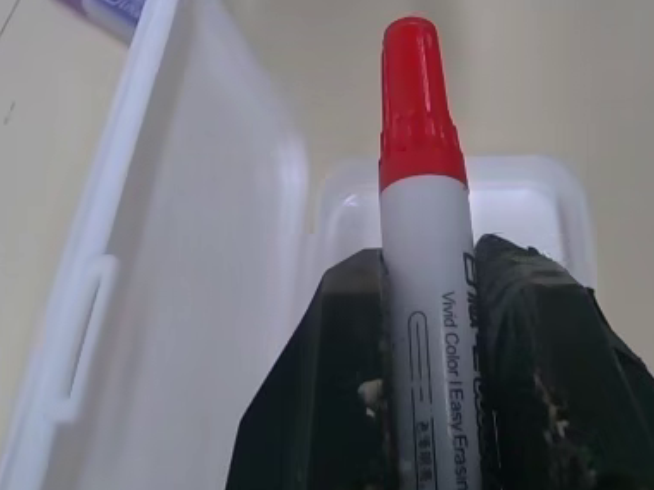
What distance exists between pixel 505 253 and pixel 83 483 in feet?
0.274

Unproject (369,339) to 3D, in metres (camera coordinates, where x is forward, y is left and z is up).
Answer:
(0.071, -0.004, -0.010)

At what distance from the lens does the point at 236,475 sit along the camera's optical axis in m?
0.063

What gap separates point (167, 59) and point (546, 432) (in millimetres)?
124

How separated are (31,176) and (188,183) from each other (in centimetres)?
14.4

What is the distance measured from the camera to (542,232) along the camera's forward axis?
0.222 m

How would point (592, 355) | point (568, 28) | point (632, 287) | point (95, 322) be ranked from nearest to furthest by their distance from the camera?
point (592, 355) < point (95, 322) < point (632, 287) < point (568, 28)

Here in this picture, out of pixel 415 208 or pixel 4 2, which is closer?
pixel 415 208

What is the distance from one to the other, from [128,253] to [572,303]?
0.302 ft

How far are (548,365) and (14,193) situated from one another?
0.262 metres

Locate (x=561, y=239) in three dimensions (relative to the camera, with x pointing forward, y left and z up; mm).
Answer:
(220, -77, 2)

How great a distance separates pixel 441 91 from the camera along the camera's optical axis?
0.357ft

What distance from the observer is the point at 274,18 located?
0.299 metres

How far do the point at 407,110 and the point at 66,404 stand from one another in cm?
7.5

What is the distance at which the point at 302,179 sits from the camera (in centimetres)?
25.0

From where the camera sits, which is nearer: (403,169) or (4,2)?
(403,169)

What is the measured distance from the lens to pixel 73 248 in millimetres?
132

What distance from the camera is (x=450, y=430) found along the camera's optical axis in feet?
0.255

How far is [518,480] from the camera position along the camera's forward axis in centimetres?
7.1

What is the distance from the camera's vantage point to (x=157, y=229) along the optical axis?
150mm

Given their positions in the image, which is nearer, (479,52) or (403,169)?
(403,169)

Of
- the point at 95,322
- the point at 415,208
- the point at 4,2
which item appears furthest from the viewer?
the point at 4,2

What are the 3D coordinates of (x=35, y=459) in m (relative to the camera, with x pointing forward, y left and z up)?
(0.115, 0.047, -0.035)
